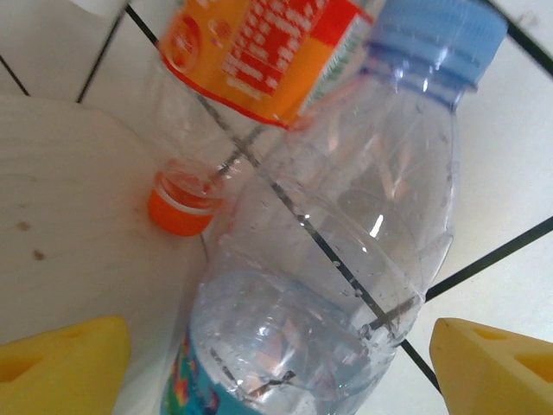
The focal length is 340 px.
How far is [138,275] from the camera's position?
140 millimetres

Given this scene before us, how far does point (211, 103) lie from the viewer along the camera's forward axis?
15.8cm

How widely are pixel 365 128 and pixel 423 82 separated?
19 mm

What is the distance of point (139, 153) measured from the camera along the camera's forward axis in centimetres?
17.6

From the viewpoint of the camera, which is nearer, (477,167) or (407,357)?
(477,167)

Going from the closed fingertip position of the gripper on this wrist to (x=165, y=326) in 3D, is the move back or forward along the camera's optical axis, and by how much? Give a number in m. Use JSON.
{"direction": "forward", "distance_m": 0.055}

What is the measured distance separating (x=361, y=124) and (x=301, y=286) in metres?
0.05

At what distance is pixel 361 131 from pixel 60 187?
112 mm

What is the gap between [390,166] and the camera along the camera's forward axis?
103 millimetres

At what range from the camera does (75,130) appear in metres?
0.16

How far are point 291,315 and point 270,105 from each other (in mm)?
64

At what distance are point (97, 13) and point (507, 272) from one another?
0.23 m

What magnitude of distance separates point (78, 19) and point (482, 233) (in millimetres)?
230

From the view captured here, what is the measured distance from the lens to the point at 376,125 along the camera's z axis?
9.8 centimetres

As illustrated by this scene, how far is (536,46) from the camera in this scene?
105mm

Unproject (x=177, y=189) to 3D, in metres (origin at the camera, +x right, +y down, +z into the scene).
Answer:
(-0.040, -0.008, 0.141)

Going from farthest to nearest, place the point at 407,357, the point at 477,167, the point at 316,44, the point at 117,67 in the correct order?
1. the point at 117,67
2. the point at 407,357
3. the point at 477,167
4. the point at 316,44

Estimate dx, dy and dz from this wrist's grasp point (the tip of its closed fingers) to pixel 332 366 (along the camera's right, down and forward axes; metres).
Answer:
(0.016, 0.014, 0.010)

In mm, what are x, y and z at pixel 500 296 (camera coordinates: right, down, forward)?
(83, 32, 124)

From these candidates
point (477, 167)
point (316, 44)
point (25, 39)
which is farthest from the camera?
point (25, 39)

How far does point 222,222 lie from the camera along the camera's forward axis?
0.566 ft

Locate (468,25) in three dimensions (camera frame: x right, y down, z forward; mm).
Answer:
(45, -42, 78)

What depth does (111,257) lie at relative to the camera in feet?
0.43

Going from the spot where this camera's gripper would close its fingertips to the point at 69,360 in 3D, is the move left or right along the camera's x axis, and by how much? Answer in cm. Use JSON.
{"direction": "left", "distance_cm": 4.3}

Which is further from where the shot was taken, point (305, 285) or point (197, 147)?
point (197, 147)

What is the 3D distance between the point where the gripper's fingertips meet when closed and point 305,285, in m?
0.02
